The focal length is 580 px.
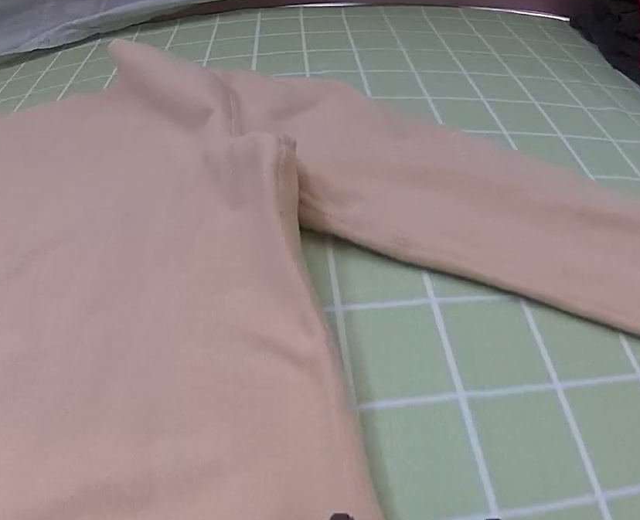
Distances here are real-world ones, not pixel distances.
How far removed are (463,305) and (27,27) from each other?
1.727 feet

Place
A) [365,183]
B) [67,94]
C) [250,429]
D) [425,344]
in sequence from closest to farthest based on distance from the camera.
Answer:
[250,429] → [425,344] → [365,183] → [67,94]

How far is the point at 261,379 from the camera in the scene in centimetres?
20.4

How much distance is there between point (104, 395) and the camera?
0.656ft

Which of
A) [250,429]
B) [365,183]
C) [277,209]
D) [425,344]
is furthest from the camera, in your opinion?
[365,183]

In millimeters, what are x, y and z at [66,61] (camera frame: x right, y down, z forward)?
(-235, -191, 474)

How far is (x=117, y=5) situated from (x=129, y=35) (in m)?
0.04

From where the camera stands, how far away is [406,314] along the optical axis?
0.741 feet

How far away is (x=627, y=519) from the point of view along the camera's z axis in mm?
154

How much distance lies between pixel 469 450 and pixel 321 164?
173 millimetres

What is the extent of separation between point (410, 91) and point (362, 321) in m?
0.21

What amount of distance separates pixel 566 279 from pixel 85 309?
0.21m

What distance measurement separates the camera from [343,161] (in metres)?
0.30

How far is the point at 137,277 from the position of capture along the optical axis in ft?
0.80

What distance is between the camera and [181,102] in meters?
0.34

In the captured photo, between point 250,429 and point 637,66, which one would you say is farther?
point 637,66

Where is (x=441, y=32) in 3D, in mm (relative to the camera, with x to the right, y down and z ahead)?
(98, -206, 478)

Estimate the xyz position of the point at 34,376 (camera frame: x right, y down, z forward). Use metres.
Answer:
(-0.116, 0.040, 0.208)

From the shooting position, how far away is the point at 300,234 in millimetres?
264

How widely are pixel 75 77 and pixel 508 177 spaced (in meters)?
0.35

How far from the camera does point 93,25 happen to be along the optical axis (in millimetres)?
496

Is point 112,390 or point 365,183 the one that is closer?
point 112,390

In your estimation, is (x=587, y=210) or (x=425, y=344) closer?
(x=425, y=344)
